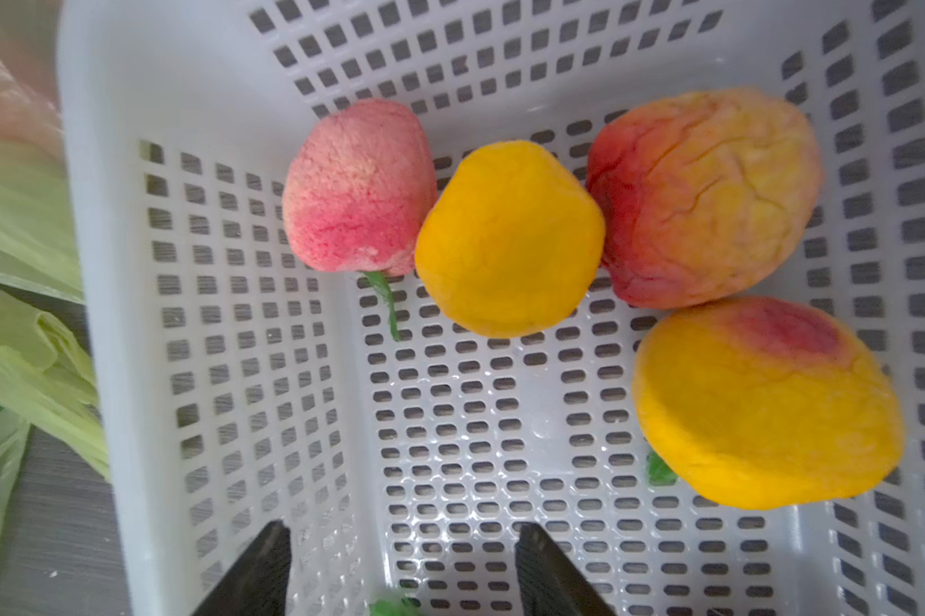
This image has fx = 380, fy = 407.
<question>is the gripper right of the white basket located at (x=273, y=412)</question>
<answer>Yes.</answer>
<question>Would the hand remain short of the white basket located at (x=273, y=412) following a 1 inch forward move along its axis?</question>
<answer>Yes.</answer>
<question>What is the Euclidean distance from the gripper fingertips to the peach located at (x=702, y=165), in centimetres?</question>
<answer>12.1 centimetres.</answer>
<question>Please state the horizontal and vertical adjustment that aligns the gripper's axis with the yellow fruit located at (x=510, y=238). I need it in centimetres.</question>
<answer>Right: 2.8 centimetres and up: 5.8 centimetres.</answer>
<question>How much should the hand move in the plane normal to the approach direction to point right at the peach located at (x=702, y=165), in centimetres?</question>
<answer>Right: 7.8 centimetres and up: 7.8 centimetres.</answer>
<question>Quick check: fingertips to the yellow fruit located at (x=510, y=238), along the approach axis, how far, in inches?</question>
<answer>2.0 inches.</answer>
